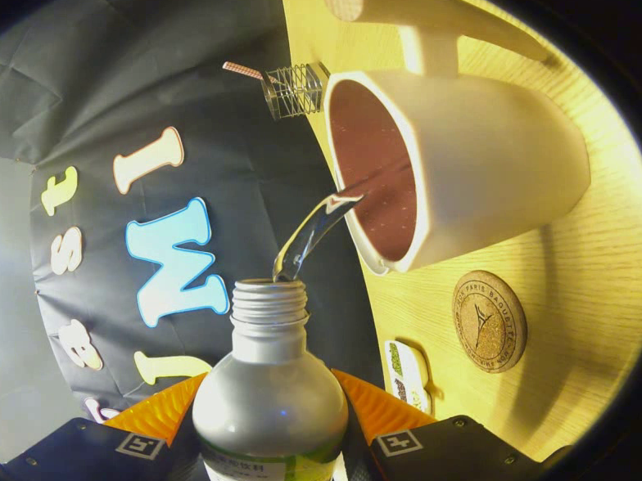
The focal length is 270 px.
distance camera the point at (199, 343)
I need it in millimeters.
Depth: 588 millimeters.
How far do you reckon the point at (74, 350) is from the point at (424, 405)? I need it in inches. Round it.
It's about 43 inches.
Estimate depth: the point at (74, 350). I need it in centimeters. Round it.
59 centimeters or so.
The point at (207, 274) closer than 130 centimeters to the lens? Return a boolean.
true
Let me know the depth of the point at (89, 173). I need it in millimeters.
It's roughly 661 millimeters from the lens.
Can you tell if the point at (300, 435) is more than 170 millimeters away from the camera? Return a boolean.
false
